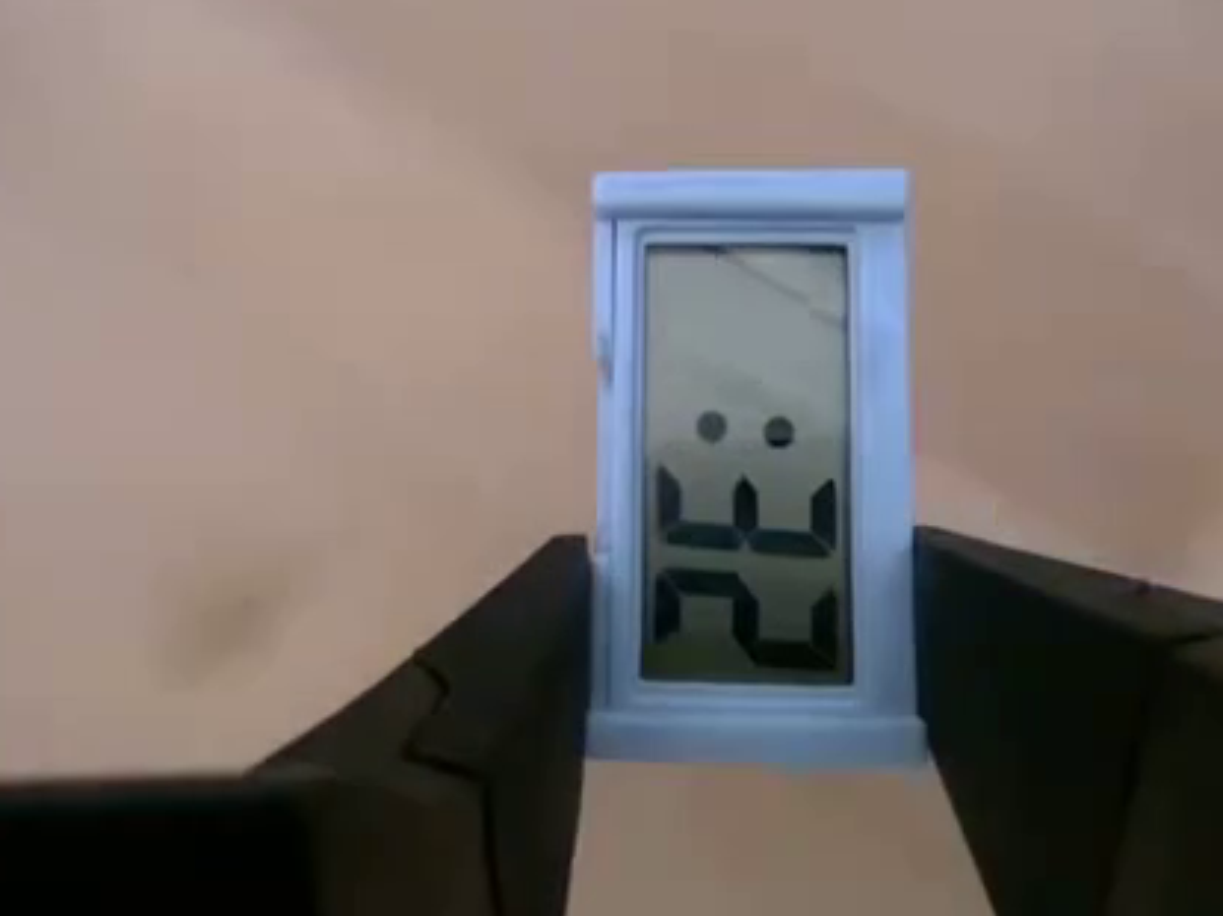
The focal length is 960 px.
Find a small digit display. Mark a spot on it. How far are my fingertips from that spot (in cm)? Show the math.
Where the fingertips would meet: at (756, 581), depth ≈ 10.9 cm
Small digit display: at (745, 450), depth ≈ 10.0 cm
Ahead = object depth - fingertip depth = 10.0 - 10.9 = -0.9 cm
Right of the fingertips ≈ -0.2 cm
Down from the fingertips ≈ -1.5 cm
Distance = √(ahead² + right² + down²) = √((-0.9)² + (-0.2)² + (-1.5)²) = 1.8 cm
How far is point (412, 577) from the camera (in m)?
0.155
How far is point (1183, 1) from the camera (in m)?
0.158
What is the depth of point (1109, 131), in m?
0.156
